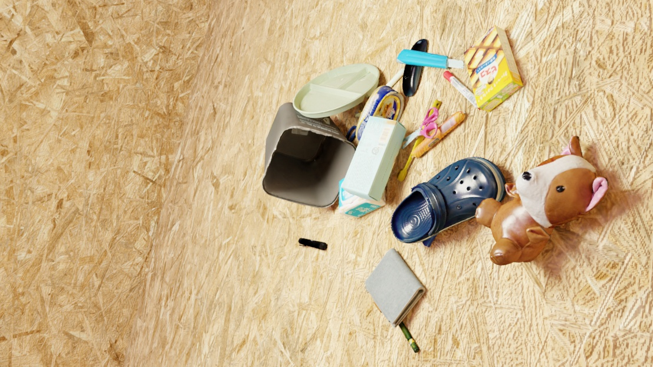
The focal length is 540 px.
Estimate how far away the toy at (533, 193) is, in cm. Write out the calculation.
Edge pixels: (491, 261), (606, 179)
Actual span parallel to the image plane ≈ 20.6 cm
Span in pixels = √((606 - 491)² + (261 - 179)²) = 141 px
Distance from the camera = focal length · actual span / span in pixels = 540 · 20.6 / 141 = 78.9 cm
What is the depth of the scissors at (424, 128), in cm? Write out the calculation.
Edge pixels: (435, 107), (402, 148)
Actual span parallel to the image plane ≈ 11.0 cm
Span in pixels = √((435 - 402)² + (148 - 107)²) = 53 px
Distance from the camera = focal length · actual span / span in pixels = 540 · 11.0 / 53 = 112.1 cm
